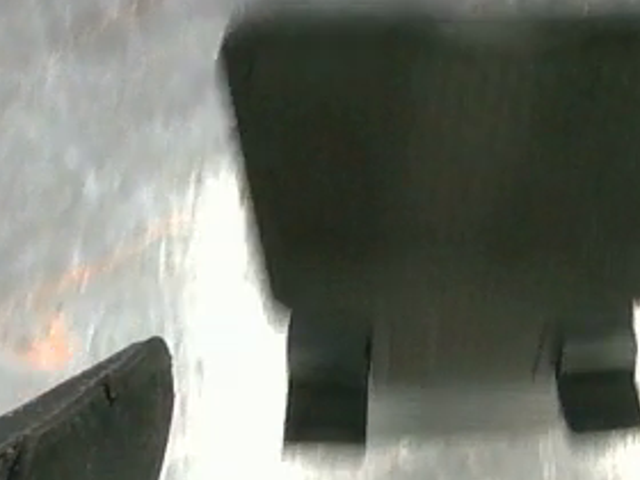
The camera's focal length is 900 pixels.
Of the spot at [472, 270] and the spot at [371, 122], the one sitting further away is the spot at [472, 270].
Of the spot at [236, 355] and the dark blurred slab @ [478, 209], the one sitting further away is the spot at [236, 355].
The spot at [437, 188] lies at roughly five inches from the camera.
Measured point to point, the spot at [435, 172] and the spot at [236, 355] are six inches apart.
